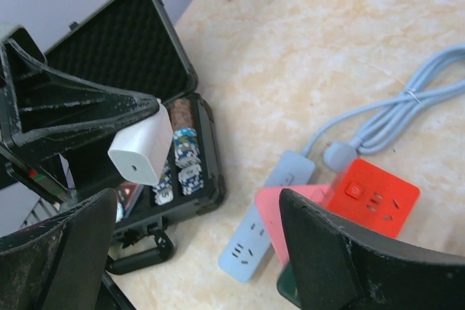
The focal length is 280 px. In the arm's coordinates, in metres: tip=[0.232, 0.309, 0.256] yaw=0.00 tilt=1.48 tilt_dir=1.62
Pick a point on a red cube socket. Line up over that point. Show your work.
Red cube socket: at (370, 197)
Where the gripper would land: (306, 275)
Gap right in the image: about 0.085 m
Gap up in the image: about 0.039 m
Image right, in the arm's axes = (cos(yaw), sin(yaw)) = (cos(0.00), sin(0.00)) = (1.000, 0.000)
Image up, in the arm's axes = (-sin(yaw), cos(yaw)) = (0.000, 1.000)
Move = gap right * image right + gap up * image up = 0.085 * (1.000, 0.000) + 0.039 * (0.000, 1.000) = (0.085, 0.039) m
Target = tip + move = (0.232, 0.309) + (0.085, 0.039) = (0.317, 0.348) m
Distance to move = sqrt(0.085^2 + 0.039^2) = 0.094 m
Lined up before the move (within 0.02 m)? 0.094 >= 0.02, so no
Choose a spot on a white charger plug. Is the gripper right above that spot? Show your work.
White charger plug: at (138, 150)
Where the gripper would land: (306, 275)
Gap right in the image: about -0.032 m
Gap up in the image: about 0.030 m
Image right, in the arm's axes = (cos(yaw), sin(yaw)) = (cos(0.00), sin(0.00)) = (1.000, 0.000)
Image up, in the arm's axes = (-sin(yaw), cos(yaw)) = (0.000, 1.000)
Move = gap right * image right + gap up * image up = -0.032 * (1.000, 0.000) + 0.030 * (0.000, 1.000) = (-0.032, 0.030) m
Target = tip + move = (0.232, 0.309) + (-0.032, 0.030) = (0.200, 0.339) m
Distance to move = sqrt((-0.032)^2 + 0.030^2) = 0.044 m
Lined up (within 0.02 m)? 0.044 >= 0.02, so no
